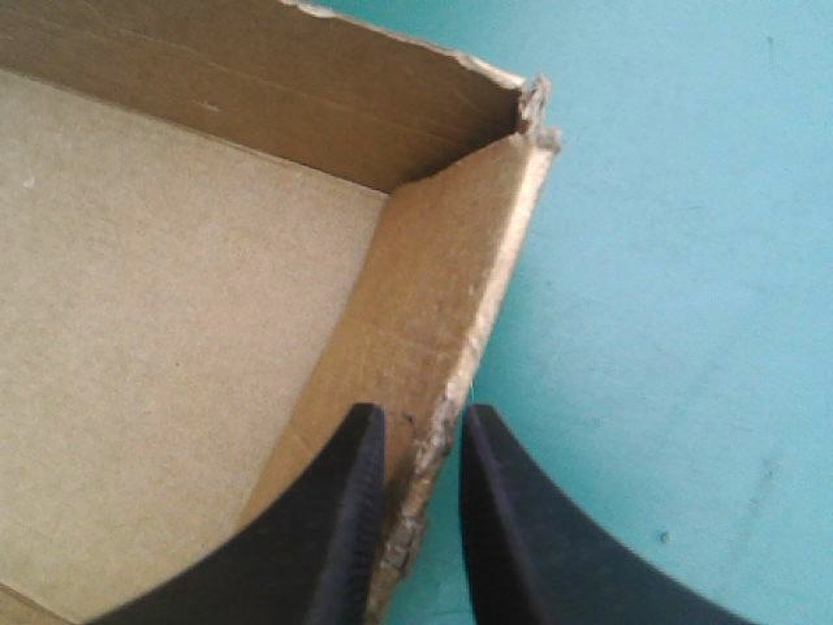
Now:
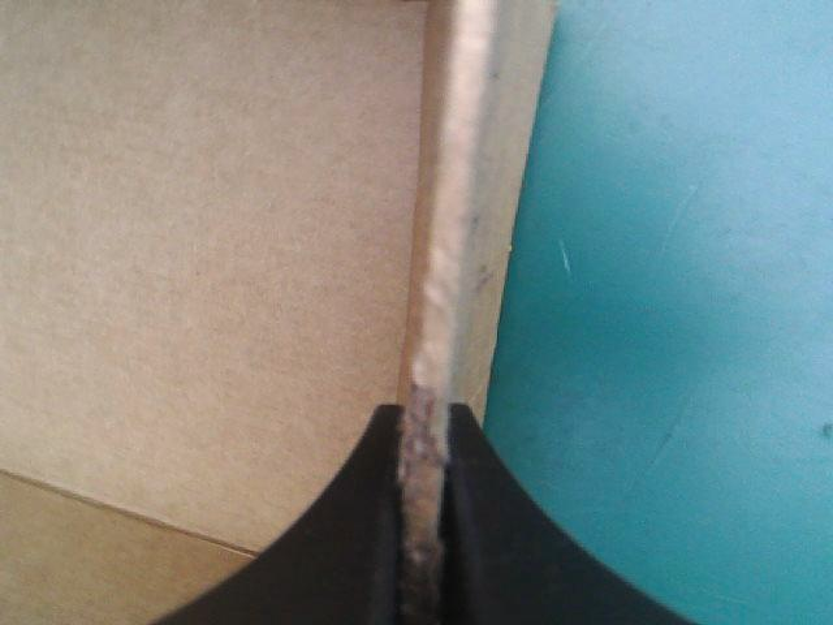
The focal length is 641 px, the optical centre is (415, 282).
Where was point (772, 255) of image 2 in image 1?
[622, 381]
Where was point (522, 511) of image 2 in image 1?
on the gripper
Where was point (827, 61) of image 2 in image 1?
[657, 248]
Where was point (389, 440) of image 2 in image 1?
on the gripper
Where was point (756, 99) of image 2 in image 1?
[611, 267]
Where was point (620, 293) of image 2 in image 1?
[510, 402]
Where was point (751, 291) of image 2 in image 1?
[608, 408]
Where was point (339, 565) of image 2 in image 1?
on the gripper
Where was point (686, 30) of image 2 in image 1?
[565, 215]
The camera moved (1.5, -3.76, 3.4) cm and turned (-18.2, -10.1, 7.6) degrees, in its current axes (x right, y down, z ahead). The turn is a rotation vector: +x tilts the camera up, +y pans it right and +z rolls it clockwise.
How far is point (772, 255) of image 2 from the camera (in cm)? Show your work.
Match in image 1: (622, 381)
Lens distortion: small
Without the rotation = (622, 381) rotated by (18.2, 10.1, -7.6) degrees = (757, 136)
Parallax in y = 136 - 255 = -119 px
Pixels from centre = 136 - 282 = -146 px
Depth = (focal length * move down - pixels from centre * move ahead) / parallax = (641 * (-3.76) - (-146) * 3.4) / (-119) = (-2410.16 - (-496.4)) / (-119) = -1913.76 / (-119) = 16.1 cm
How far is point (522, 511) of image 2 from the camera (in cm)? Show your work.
Match in image 1: it moves with the camera, so can't triangulate
Estimated depth ~ 8.3 cm
